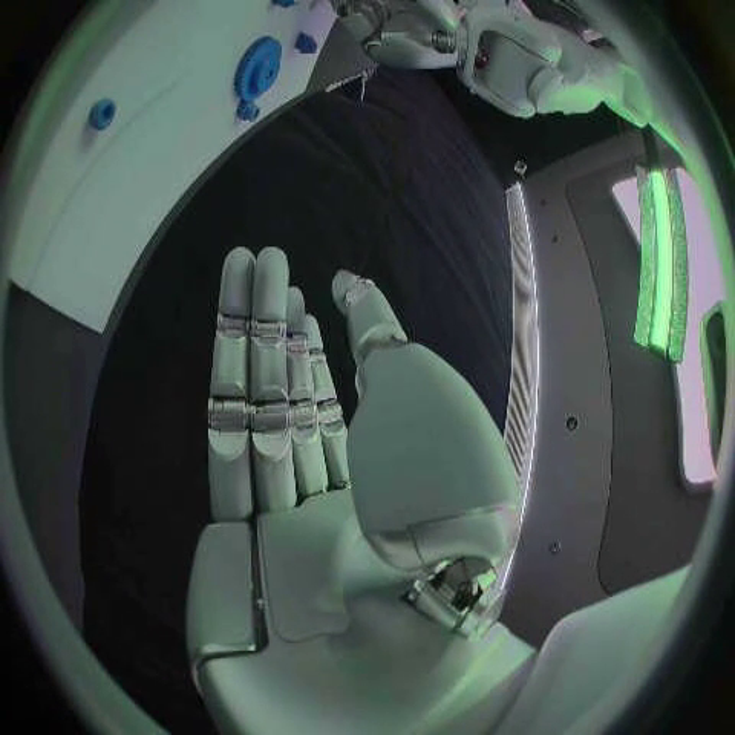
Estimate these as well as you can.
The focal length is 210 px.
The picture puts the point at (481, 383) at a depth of 1.07 m.
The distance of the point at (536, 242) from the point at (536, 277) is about 0.36 m.
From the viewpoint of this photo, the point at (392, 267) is 0.77 m away.
